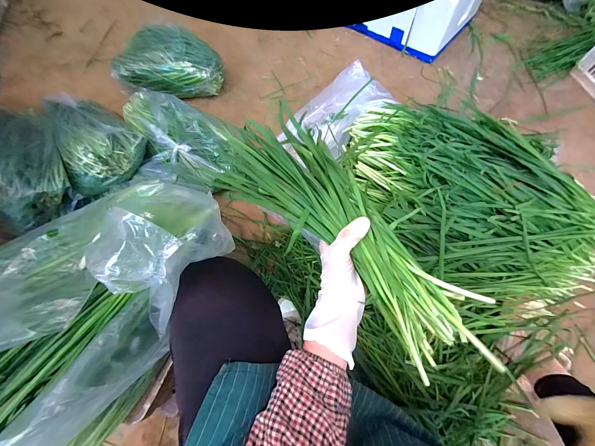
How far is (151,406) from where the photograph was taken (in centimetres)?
45.8

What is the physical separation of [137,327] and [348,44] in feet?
4.07

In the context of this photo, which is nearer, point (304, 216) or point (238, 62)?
point (304, 216)

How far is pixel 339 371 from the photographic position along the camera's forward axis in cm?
29.0

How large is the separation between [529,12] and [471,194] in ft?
4.33

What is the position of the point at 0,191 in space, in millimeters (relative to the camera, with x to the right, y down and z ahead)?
(-787, -85, 693)

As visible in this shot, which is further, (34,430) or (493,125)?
(493,125)

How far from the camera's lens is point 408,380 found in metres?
0.53

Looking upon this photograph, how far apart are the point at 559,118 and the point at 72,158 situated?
1.58 m

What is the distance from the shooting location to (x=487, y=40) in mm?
1098

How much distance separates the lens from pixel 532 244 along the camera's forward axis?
1.736 feet

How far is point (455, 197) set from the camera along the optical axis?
0.49 m

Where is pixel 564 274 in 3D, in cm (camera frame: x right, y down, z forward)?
(58.9, 11.4, 57.4)

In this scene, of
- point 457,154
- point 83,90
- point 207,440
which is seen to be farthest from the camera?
point 83,90

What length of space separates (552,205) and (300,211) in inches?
20.54

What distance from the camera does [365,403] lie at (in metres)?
0.36

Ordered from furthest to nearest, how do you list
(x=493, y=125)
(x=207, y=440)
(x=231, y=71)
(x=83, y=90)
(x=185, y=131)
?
(x=83, y=90)
(x=231, y=71)
(x=185, y=131)
(x=493, y=125)
(x=207, y=440)

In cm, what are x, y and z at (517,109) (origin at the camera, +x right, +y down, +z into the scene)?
(78.4, -40.3, 92.8)

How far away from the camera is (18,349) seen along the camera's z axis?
1.156 ft

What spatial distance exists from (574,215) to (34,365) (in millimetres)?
947

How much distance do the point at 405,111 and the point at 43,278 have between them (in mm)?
697

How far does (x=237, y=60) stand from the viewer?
1149 mm
